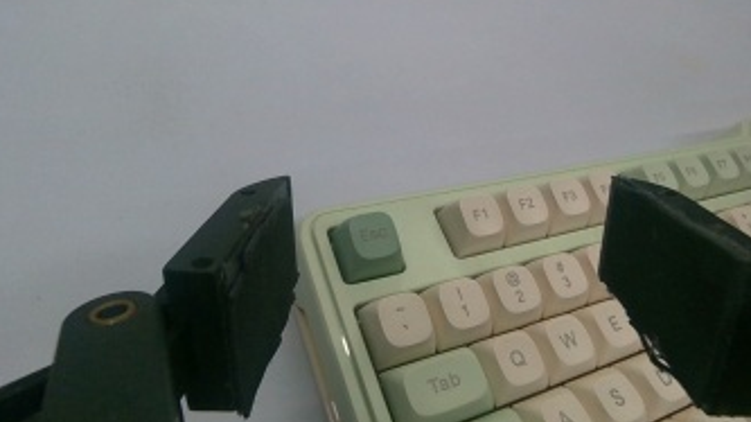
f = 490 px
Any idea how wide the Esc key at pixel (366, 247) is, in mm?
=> 19 millimeters.
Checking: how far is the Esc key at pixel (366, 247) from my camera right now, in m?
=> 0.140 meters.
